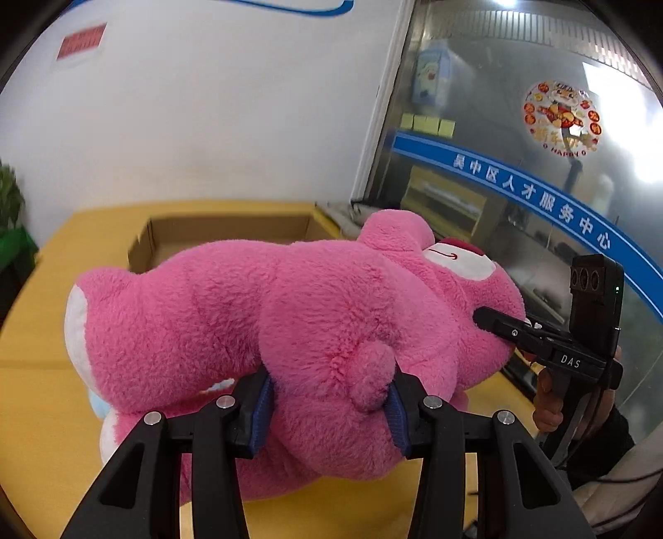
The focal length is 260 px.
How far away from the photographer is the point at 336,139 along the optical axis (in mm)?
1027

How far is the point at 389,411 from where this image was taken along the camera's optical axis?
0.279ft

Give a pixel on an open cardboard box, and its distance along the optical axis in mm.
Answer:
(223,232), 623 mm

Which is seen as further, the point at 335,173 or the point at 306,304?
the point at 335,173

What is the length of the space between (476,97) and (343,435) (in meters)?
1.152

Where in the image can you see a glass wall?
(518, 166)

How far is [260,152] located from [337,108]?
1.308ft

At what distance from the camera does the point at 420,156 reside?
996mm

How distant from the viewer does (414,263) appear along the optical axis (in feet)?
0.621

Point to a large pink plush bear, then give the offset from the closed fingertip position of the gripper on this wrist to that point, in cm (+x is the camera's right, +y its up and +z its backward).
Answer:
[257,315], offset (-2.9, 2.3, 2.9)

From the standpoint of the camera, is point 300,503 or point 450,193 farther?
point 450,193

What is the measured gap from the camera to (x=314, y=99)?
868 mm

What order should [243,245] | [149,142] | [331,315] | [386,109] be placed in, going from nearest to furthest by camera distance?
[331,315]
[243,245]
[149,142]
[386,109]

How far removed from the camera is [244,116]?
800 millimetres

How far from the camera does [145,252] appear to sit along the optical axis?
17.92 inches

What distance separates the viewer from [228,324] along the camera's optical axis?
0.101m

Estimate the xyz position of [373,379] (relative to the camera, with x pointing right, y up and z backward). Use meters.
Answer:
(0.016, -0.034, -0.087)

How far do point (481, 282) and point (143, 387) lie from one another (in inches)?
9.43

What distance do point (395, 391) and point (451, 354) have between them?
0.057 m

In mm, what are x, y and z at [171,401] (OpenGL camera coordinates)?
(-73, -54, -93)
